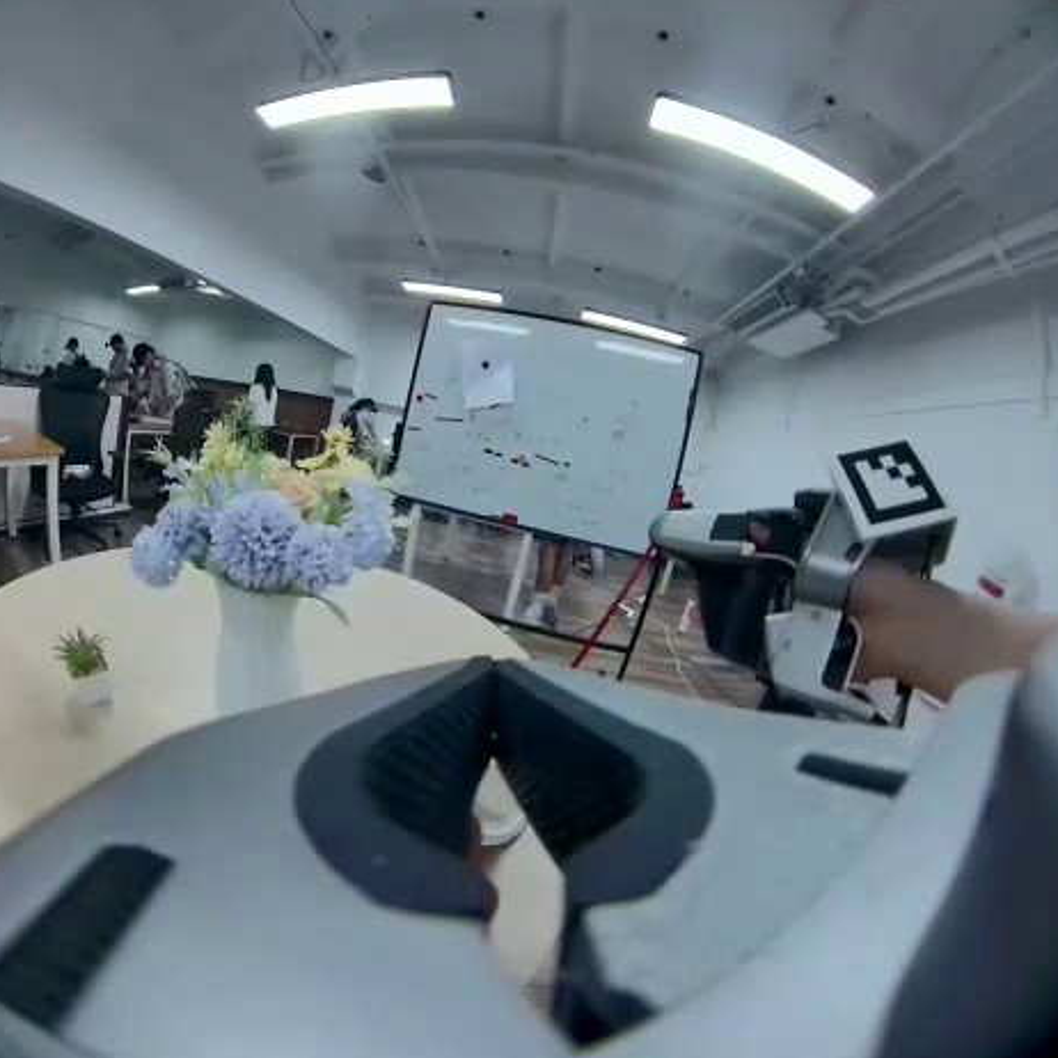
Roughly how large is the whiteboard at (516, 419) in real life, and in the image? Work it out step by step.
Actual size ≈ 115.9 cm
Endpoints: (410, 396), (683, 455)
Apparent size = √((683 − 410)² + (455 − 396)²) = 279 px
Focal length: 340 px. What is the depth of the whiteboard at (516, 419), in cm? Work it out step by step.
Depth = focal length × actual size / apparent size = 340 × 115.9 / 279 = 141.2 cm
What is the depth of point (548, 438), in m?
1.36
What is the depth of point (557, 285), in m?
3.55
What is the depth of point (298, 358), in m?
4.10
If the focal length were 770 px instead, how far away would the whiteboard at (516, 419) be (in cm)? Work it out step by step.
Depth = focal length × actual size / apparent size = 770 × 115.9 / 279 = 319.9 cm
